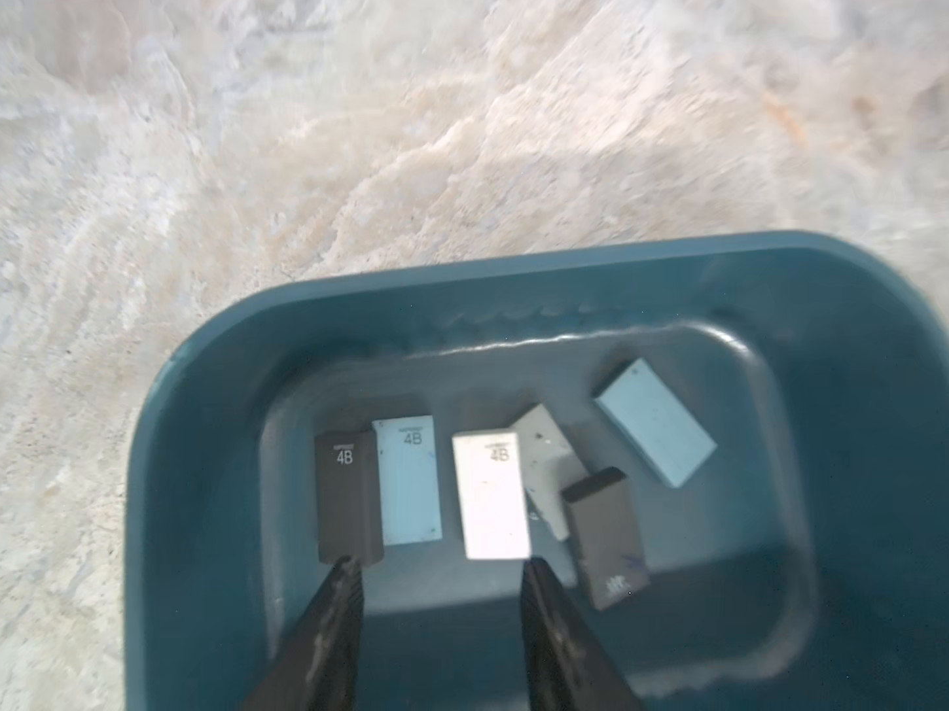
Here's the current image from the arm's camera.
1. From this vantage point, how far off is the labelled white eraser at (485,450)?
0.166 metres
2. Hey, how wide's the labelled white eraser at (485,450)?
0.024 metres
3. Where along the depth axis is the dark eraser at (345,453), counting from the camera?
0.166 metres
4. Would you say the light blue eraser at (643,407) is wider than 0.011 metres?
Yes
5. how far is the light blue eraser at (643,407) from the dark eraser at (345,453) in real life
0.119 metres
